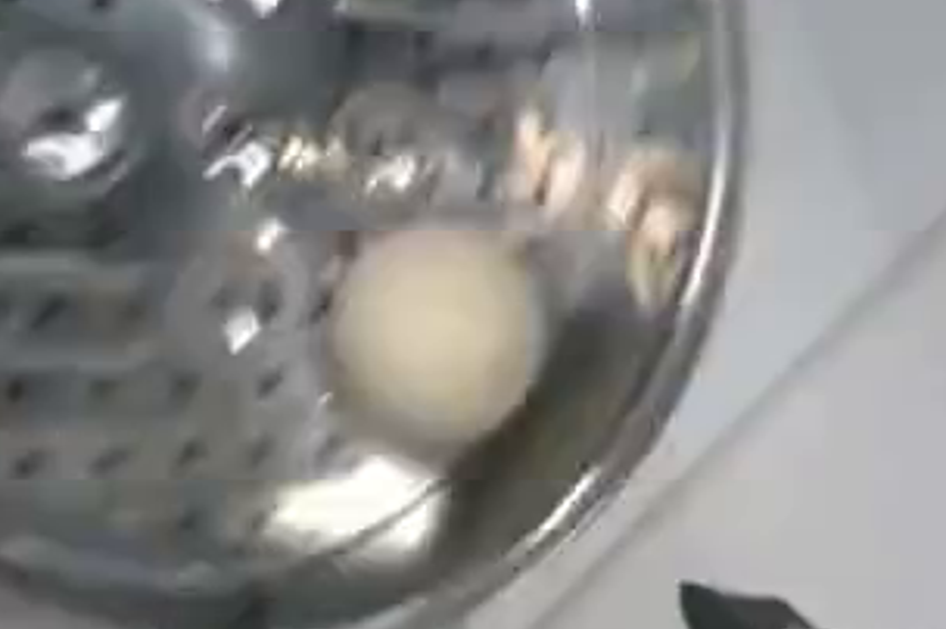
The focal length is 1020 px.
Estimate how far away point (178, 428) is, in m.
0.323
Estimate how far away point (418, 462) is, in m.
0.335
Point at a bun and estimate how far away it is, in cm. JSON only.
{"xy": [434, 337], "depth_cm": 31.9}
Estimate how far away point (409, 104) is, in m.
0.343
